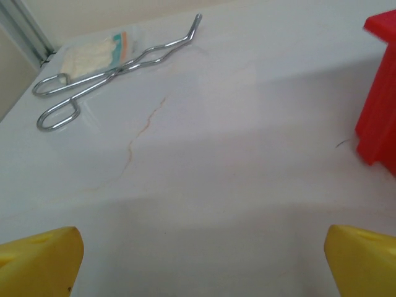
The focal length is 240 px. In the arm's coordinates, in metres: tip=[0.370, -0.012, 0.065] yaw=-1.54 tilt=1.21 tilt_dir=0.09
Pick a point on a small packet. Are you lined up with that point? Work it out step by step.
Small packet: pixel (93, 53)
Going straight down, the gripper lands at: (219, 277)
Offset right in the picture ≈ -0.155 m
Offset up in the picture ≈ 0.289 m
Picture right, in the arm's axes = (cos(yaw), sin(yaw)) = (cos(-1.54), sin(-1.54)) = (0.031, -1.000)
Picture up, in the arm's axes = (-sin(yaw), cos(yaw)) = (1.000, 0.031)
Move = offset right × picture right + offset up × picture up = -0.155 × (0.031, -1.000) + 0.289 × (1.000, 0.031) = (0.284, 0.164) m
Goal = tip + move = (0.370, -0.012) + (0.284, 0.164) = (0.654, 0.152) m
Length of the move = √(0.284² + 0.164²) = 0.328 m
Lined up (within 0.02 m)? 0.328 ≥ 0.02, so no
